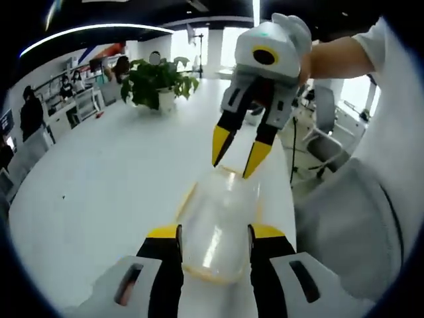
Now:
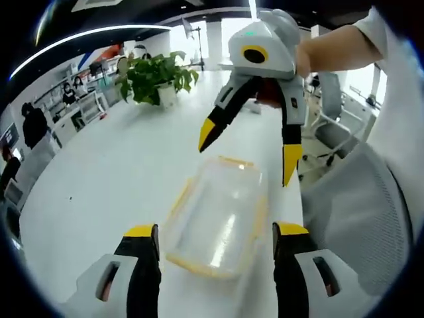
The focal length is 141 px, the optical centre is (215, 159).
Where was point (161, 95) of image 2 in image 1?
[161, 100]
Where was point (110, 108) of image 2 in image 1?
[107, 107]
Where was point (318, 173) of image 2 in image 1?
[308, 185]
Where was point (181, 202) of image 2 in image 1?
[180, 208]
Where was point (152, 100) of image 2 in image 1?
[150, 104]
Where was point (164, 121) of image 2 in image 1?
[162, 126]
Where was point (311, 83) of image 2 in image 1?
[305, 97]
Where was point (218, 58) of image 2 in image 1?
[216, 67]
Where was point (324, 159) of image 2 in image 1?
[314, 172]
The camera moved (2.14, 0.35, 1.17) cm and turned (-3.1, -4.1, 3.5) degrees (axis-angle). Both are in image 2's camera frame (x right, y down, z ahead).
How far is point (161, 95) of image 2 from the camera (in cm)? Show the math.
In image 1: (161, 100)
Lens distortion: too large to triangulate
Depth by eye: about 54.1 cm
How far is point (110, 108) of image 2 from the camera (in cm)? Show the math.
In image 1: (107, 107)
Lens distortion: too large to triangulate
Depth by eye: about 82.4 cm
